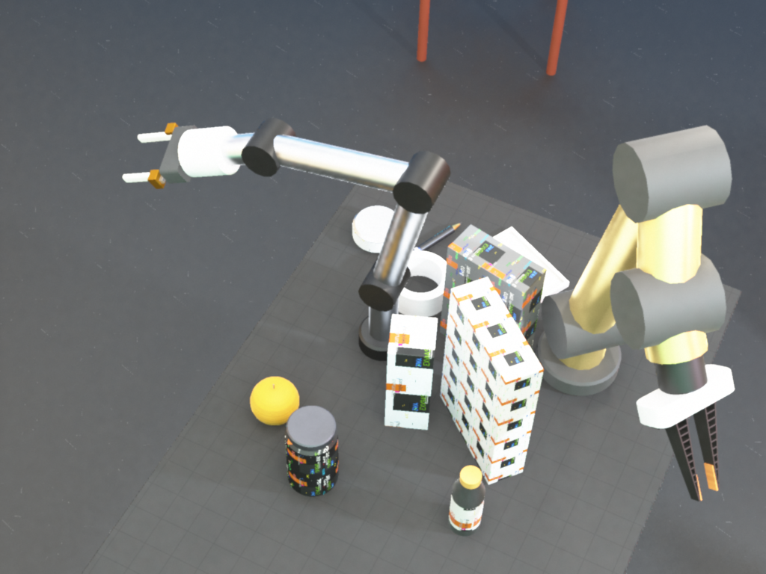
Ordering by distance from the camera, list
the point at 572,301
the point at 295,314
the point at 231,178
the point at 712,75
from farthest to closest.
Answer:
the point at 712,75 > the point at 231,178 > the point at 295,314 > the point at 572,301

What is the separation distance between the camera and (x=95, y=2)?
13.011ft

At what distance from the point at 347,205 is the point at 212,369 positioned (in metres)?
0.949

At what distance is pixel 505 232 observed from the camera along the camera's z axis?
227.5cm

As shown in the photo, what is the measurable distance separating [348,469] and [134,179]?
557 mm

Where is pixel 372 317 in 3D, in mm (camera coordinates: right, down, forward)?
(-17, 48, 2059)

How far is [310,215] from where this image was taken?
3449 millimetres

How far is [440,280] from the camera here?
2.196 m

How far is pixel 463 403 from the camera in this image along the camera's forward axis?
1969 mm

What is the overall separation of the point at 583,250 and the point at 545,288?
4.57 inches

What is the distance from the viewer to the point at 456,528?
190.8 cm

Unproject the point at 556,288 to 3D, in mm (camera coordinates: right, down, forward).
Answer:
(292, 3, 2199)

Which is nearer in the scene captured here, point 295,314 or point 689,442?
point 689,442

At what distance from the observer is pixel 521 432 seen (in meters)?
1.888

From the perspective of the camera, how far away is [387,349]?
2.086 m

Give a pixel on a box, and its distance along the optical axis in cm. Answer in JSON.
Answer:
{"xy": [410, 371], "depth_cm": 191.3}

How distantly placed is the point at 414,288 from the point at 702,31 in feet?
6.922

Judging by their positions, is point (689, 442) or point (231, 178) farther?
point (231, 178)
